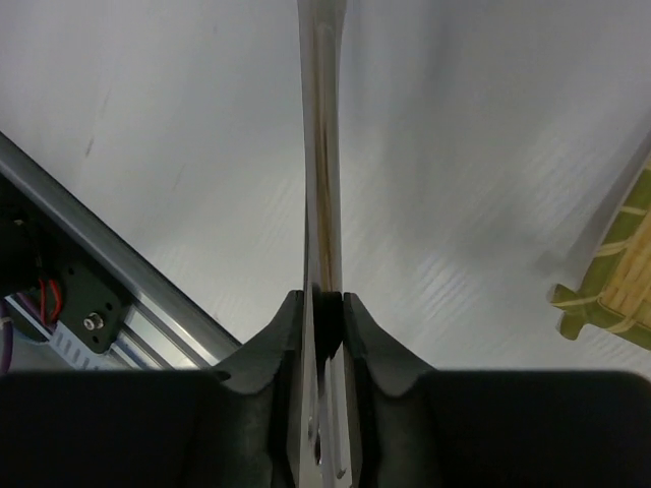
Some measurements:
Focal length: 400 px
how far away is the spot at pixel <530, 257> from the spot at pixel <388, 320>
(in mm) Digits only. 77
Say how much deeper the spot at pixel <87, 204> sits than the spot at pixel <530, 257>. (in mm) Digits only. 98
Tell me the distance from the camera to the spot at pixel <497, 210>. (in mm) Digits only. 177
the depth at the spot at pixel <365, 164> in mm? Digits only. 193
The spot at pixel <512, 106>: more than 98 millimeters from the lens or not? Yep
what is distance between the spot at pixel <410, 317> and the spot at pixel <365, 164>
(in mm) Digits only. 83
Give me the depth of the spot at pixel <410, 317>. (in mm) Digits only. 209
